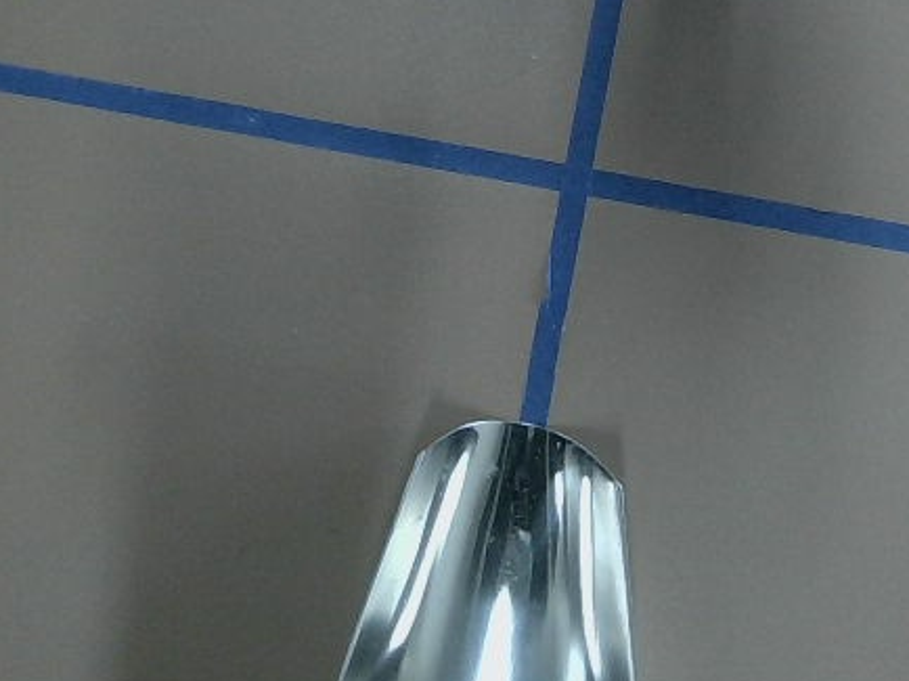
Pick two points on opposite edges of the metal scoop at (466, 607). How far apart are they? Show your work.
Real size ~ 8.7 cm
Edge pixels: (365, 607), (627, 607)
Size in the image = 627 - 365 = 262 px
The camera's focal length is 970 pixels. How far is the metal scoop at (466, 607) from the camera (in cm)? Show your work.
Distance from the camera = focal length * real size / size in the image = 970 * 8.7 / 262 = 32.2 cm
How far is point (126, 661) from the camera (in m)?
0.336
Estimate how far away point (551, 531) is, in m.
0.324
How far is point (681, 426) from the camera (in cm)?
34.4
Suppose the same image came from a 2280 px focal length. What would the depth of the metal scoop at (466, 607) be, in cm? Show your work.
Distance from the camera = focal length * real size / size in the image = 2280 * 8.7 / 262 = 75.7 cm
